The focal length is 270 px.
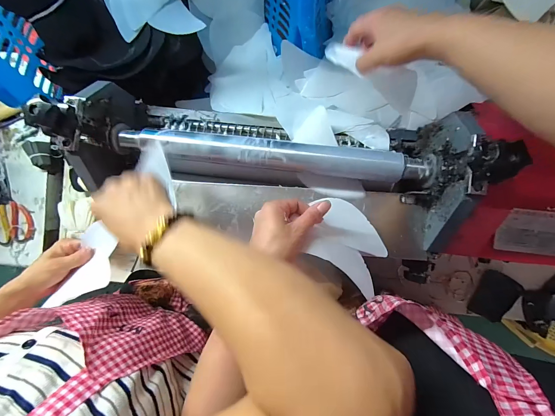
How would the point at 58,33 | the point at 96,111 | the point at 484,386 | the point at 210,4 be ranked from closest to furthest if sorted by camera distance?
the point at 484,386, the point at 96,111, the point at 58,33, the point at 210,4

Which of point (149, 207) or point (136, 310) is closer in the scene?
point (149, 207)

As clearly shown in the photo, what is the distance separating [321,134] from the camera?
16.44 inches

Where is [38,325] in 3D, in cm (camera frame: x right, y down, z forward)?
(-30.9, 15.1, 34.5)

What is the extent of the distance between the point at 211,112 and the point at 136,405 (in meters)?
0.435

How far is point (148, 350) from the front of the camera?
1.091ft

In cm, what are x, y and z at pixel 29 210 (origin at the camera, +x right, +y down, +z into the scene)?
(-59.9, 0.7, 64.5)

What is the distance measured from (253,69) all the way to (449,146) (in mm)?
424

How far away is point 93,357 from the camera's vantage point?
279mm

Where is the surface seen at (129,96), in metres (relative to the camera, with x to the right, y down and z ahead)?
(-0.250, -0.190, 0.452)

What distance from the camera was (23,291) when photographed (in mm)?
384

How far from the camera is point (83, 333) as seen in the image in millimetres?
285

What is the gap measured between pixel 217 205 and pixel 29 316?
27.3 cm

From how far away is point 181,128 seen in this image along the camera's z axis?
458 mm

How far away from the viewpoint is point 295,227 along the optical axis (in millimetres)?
333

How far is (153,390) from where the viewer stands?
29.6 cm

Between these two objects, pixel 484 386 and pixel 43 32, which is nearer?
pixel 484 386

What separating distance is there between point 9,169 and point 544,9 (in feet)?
3.794

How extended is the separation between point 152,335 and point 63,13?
0.573 m

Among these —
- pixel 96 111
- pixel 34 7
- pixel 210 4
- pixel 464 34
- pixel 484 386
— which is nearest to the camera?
pixel 484 386

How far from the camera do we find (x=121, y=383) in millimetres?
269

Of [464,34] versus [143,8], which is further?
[143,8]

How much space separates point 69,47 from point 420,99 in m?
0.687
